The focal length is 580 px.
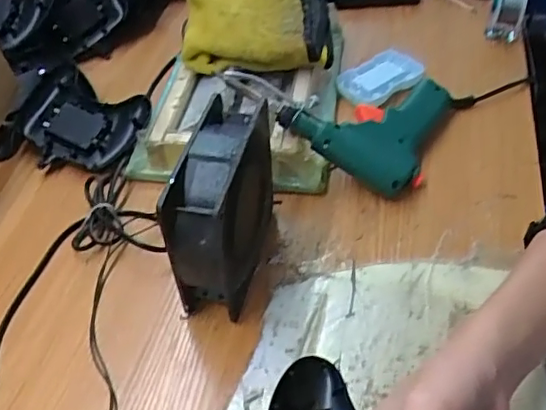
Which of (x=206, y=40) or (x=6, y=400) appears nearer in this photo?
(x=6, y=400)

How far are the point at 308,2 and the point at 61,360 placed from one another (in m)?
0.45

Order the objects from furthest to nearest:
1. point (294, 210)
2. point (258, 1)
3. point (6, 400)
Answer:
point (258, 1), point (294, 210), point (6, 400)

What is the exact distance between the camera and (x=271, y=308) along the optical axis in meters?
0.42

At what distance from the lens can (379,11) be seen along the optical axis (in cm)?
71.8

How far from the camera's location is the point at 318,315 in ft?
1.39

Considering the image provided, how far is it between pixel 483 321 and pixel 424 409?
0.08m

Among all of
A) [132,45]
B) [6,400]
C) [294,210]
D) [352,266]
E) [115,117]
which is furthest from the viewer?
[132,45]

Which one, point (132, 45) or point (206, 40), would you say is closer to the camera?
point (206, 40)

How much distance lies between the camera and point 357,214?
0.49 m

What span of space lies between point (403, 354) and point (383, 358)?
0.047 ft

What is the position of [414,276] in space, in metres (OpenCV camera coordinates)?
(0.107, 0.054, 0.440)

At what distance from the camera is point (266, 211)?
479 millimetres

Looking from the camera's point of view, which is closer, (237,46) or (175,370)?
(175,370)

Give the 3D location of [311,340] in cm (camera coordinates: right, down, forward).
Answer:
(2.7, 9.6, 40.9)

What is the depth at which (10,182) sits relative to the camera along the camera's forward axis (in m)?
0.55

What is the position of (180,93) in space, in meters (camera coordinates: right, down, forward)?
(-0.088, -0.107, 0.555)

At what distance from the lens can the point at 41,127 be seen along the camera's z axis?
22.11 inches

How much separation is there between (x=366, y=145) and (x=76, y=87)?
29.7 centimetres

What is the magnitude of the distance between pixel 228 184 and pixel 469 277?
0.21m

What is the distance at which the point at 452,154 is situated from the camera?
53.3cm

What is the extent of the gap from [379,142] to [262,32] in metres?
0.18

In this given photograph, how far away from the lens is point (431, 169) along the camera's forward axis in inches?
20.42
